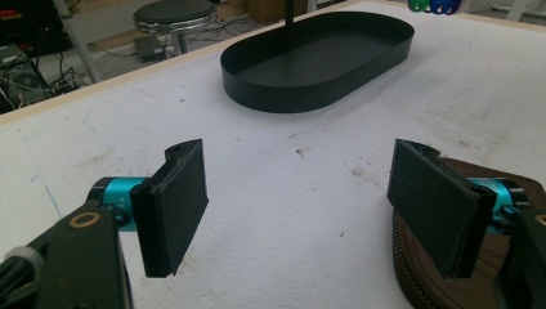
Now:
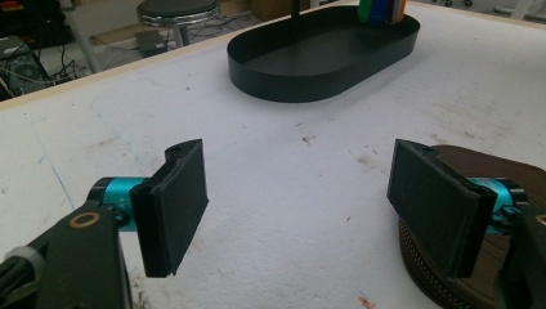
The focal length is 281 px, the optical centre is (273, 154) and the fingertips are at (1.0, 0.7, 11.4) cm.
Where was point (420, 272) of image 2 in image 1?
[412, 290]
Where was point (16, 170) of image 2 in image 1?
[8, 189]
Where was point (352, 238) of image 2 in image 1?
[345, 255]
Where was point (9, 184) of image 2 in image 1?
[2, 204]
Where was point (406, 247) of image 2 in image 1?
[397, 262]
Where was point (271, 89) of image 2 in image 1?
[265, 99]
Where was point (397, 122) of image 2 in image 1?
[391, 132]
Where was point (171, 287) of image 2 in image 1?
out of view
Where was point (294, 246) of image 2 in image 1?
[286, 264]
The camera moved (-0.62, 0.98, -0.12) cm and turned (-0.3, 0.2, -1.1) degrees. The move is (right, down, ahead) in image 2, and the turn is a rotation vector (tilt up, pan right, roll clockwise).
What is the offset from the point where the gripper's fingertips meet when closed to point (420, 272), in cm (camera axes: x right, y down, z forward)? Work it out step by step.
Match in image 1: (412, 290)
Lens distortion: small
Corrected for the turn = (412, 290) rotated by (0.3, -0.2, 1.1) degrees = (408, 291)
Shift in y = 291 - 272 = 19 px
Pixels from centre = 291 - 154 = 137 px
Depth = (focal length * move down - pixels from centre * move ahead) / shift = (281 * 0.98 - 137 * (-0.12)) / 19 = (275.38 - (-16.44)) / 19 = 291.82 / 19 = 15.4 cm
Right of the camera = (x - centre x) * depth / focal length = (420 - 273) * 15.4 / 281 = 8.1 cm
Down from the camera = (y - centre y) * depth / focal length = (272 - 154) * 15.4 / 281 = 6.5 cm
From the fingertips = (right, down, depth) - fingertips = (8.1, 6.5, 15.4) - (1.0, 0.7, 11.4) = (7.1, 5.8, 4.0) cm
If I closed now, would that point be between the fingertips? no
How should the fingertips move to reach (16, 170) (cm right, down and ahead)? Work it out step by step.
Match in image 1: (8, 189)
Lens distortion: small
Corrected for the turn = (8, 189) rotated by (0.3, -0.2, 1.1) degrees = (6, 183)
Shift in y = 183 - 170 = 13 px
Pixels from centre = 183 - 154 = 29 px
Depth = (focal length * move down - pixels from centre * move ahead) / shift = (281 * 0.98 - 29 * (-0.12)) / 13 = (275.38 - (-3.48)) / 13 = 278.86 / 13 = 21.5 cm
Right of the camera ~ -19.9 cm
Down from the camera ~ 1.2 cm
From the fingertips = (right, down, depth) - fingertips = (-19.9, 1.2, 21.5) - (1.0, 0.7, 11.4) = (-20.9, 0.5, 10.1) cm
If I closed now, would that point be between the fingertips? no
